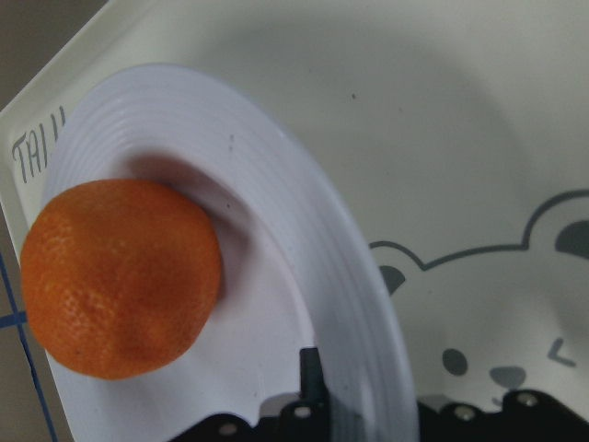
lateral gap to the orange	left by 0.07 m
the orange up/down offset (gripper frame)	up by 0.05 m
